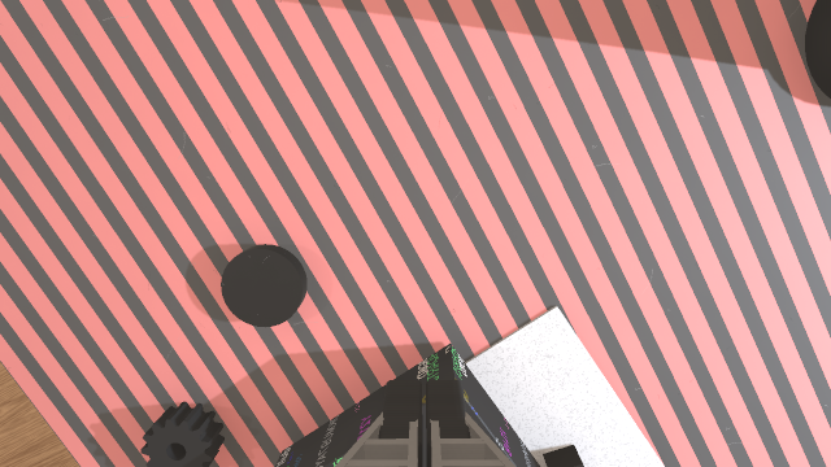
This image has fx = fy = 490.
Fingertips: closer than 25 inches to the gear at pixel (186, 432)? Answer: yes
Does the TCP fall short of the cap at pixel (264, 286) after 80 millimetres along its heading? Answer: yes
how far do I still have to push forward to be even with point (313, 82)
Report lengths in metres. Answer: Point (313, 82) is 0.203 metres ahead.
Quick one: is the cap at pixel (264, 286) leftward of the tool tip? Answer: yes
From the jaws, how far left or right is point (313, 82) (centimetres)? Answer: 6.6 centimetres to the left to line up with point (313, 82).
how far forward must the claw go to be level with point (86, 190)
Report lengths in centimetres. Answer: 20.4 centimetres.
